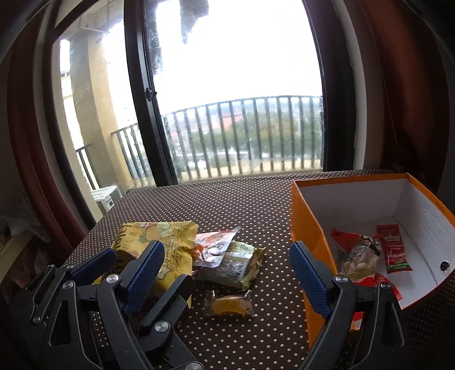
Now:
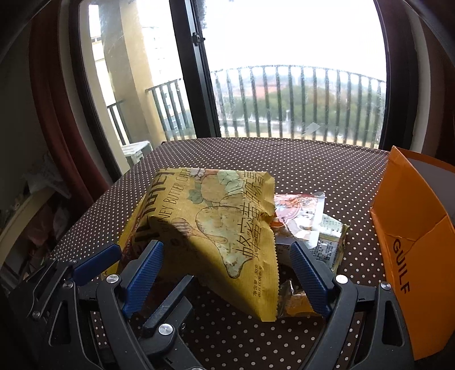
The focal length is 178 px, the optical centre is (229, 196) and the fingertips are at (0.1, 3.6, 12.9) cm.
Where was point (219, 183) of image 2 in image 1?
[157, 231]
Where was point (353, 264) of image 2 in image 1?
[269, 276]
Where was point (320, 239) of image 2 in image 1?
[234, 261]
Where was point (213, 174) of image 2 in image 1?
[154, 225]
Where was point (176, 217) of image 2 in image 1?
[131, 249]
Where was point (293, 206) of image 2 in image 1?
[210, 240]
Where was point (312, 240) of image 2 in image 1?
[216, 262]
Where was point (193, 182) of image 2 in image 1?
[142, 231]
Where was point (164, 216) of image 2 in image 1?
[125, 249]
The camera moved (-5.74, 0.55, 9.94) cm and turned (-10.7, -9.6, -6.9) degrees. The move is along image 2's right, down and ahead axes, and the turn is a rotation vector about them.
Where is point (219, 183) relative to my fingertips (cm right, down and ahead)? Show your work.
Same point in image 1: (157, 231)
Lens distortion: too large to triangulate
Depth ≈ 15.8 cm
Right of the camera = (x − centre x) × depth ÷ focal length = (219 − 229) × 15.8 ÷ 178 = -0.9 cm
Down from the camera = (y − centre y) × depth ÷ focal length = (183 − 196) × 15.8 ÷ 178 = -1.2 cm
Offset = (right, down, depth) − fingertips = (-0.9, -1.2, 15.8) − (0.1, 3.6, 12.9) = (-1.0, -4.8, 2.9) cm
Between the fingers? no
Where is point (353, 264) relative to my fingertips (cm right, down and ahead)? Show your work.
Same point in image 1: (269, 276)
Lens distortion: too large to triangulate
Depth ≈ 16.7 cm
Right of the camera ≈ 15.4 cm
Down from the camera ≈ 8.4 cm
Offset = (right, down, depth) − fingertips = (15.4, 8.4, 16.7) − (0.1, 3.6, 12.9) = (15.3, 4.8, 3.8) cm
Between the fingers? no
